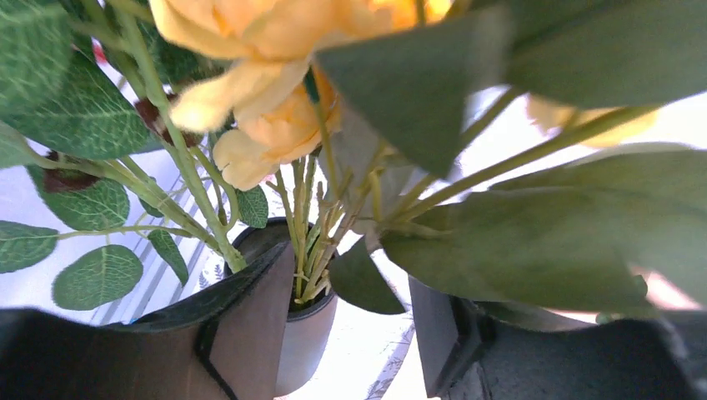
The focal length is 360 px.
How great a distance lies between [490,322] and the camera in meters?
0.064

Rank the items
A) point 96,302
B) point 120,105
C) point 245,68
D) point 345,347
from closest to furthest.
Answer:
point 245,68, point 120,105, point 96,302, point 345,347

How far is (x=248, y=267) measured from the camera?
0.345ft

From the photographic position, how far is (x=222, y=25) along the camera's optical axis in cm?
6.7

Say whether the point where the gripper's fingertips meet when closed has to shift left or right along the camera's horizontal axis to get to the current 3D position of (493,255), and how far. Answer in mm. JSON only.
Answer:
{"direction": "right", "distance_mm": 31}

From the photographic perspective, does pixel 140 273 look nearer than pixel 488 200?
No

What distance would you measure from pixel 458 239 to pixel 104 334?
0.221 ft

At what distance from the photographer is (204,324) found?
0.206 ft

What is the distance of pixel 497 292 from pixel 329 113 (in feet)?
0.184

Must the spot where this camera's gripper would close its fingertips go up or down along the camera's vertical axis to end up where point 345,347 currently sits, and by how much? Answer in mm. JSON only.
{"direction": "down", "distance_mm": 144}

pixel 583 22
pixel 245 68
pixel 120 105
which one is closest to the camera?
pixel 583 22

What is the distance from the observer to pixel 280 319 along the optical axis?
116 millimetres

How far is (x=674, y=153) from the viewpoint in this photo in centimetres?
6.3

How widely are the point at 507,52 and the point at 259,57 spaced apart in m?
0.046

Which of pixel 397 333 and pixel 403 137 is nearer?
pixel 403 137

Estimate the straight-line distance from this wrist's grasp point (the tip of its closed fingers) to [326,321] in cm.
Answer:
9.9

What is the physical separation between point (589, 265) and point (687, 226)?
0.016m

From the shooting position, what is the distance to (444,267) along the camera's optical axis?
0.084 metres

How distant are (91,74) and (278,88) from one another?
0.063 m

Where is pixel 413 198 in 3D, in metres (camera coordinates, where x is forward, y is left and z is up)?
(0.092, -0.015, 0.001)

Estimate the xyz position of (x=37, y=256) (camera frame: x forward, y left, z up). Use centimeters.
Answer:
(11.7, 10.5, -1.7)

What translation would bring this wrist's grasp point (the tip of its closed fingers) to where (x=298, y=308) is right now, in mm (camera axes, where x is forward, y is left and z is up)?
(51, 30, -40)

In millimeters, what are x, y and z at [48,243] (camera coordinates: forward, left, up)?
(118, 102, -13)

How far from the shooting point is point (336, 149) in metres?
0.096

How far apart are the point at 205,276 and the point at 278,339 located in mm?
341

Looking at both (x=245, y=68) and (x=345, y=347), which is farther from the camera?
(x=345, y=347)

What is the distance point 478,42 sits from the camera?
0.057 m
